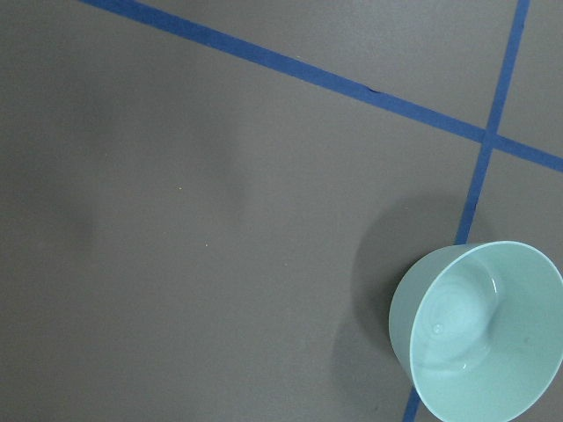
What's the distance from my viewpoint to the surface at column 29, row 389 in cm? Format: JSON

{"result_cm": 23.2}

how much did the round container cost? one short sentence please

i can't tell its price from a photo.

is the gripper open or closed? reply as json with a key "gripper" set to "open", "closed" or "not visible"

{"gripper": "not visible"}

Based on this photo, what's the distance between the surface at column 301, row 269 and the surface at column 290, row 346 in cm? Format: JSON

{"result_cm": 5.2}

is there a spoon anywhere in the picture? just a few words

no, no spoon

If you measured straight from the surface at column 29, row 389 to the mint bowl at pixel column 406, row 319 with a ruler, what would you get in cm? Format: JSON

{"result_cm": 22.3}

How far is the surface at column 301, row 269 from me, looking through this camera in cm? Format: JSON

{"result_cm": 26.4}

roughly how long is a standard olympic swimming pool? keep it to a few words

about 50 metres

